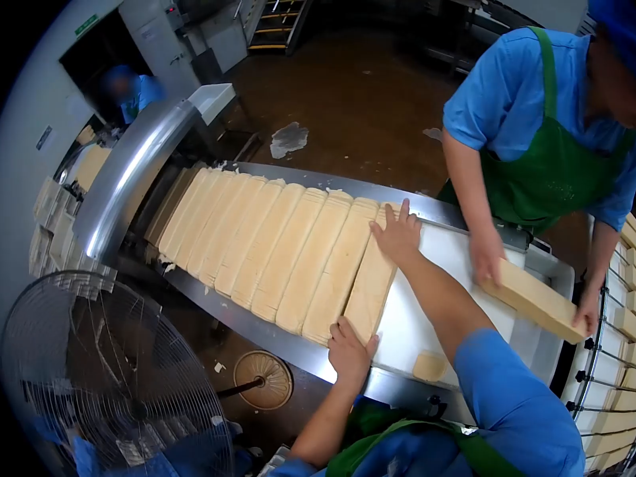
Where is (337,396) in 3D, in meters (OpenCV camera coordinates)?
(0.029, 0.293, 0.386)

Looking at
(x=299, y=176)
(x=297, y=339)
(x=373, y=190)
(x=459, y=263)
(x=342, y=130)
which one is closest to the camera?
(x=459, y=263)

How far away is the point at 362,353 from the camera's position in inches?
17.73

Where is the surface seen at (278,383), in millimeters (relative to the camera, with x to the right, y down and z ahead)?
(-283, 925, 1368)

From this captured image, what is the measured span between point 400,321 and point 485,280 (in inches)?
9.14

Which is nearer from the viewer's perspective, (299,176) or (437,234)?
(437,234)

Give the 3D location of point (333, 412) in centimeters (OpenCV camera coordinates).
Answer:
(1.9, 31.8, 36.4)

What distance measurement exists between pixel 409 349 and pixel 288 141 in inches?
81.01

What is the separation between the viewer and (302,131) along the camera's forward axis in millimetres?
2148

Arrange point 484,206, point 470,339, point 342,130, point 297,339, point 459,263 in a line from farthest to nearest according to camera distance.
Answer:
1. point 342,130
2. point 297,339
3. point 459,263
4. point 484,206
5. point 470,339

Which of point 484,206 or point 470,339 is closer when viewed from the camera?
point 470,339

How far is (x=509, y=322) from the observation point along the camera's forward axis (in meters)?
0.450

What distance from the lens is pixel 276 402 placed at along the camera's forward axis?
133.7 centimetres

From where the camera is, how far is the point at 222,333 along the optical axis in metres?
1.680

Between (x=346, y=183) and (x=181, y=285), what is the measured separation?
67.2cm

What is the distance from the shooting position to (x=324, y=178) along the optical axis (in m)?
0.769

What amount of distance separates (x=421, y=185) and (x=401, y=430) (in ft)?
5.615

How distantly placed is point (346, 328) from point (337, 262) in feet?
0.536

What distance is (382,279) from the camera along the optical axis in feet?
1.749

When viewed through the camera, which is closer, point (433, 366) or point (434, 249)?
point (433, 366)

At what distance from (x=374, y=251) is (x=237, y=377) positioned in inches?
56.51

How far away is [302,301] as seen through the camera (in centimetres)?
57.5

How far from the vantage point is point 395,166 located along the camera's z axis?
1.777 m
